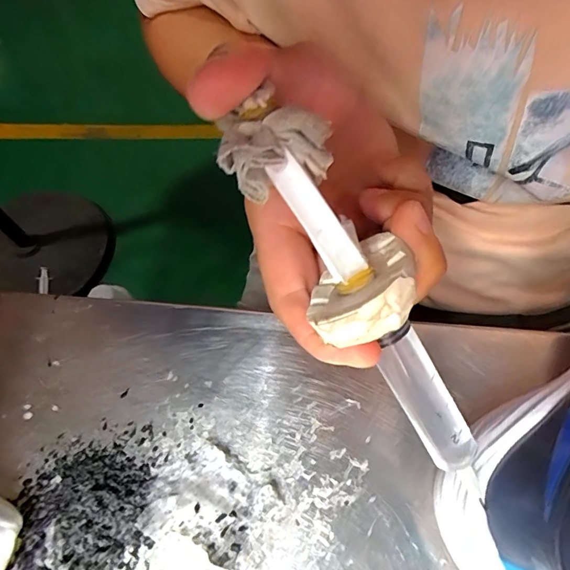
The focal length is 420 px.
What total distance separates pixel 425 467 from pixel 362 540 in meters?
0.045

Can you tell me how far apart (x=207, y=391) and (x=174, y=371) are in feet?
0.078

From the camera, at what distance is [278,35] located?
0.838 ft

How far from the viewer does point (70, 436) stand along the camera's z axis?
224 millimetres

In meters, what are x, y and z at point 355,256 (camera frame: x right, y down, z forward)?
(0.022, -0.009, 0.131)

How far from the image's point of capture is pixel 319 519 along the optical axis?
0.654 feet

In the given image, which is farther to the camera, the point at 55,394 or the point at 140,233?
the point at 140,233

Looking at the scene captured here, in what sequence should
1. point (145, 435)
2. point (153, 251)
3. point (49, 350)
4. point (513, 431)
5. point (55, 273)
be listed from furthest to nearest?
point (153, 251)
point (55, 273)
point (49, 350)
point (145, 435)
point (513, 431)

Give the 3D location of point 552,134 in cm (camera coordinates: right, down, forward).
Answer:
(13.0, -7.3, 20.3)

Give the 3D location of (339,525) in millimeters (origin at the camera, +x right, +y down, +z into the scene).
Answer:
(26, 113, 198)

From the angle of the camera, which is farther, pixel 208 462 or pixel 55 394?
pixel 55 394

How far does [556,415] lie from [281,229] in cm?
12.9

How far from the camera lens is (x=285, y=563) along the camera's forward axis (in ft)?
0.630

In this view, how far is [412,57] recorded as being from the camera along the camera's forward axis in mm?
202

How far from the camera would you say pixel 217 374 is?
235mm

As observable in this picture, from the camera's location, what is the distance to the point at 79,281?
112.4cm

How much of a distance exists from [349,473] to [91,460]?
13.2cm

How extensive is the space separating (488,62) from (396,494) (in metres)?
0.202

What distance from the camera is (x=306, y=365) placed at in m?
0.232

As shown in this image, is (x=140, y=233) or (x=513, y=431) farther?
(x=140, y=233)

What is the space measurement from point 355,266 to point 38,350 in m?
0.210

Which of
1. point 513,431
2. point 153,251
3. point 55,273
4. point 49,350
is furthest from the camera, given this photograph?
point 153,251

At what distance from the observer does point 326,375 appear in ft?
0.756
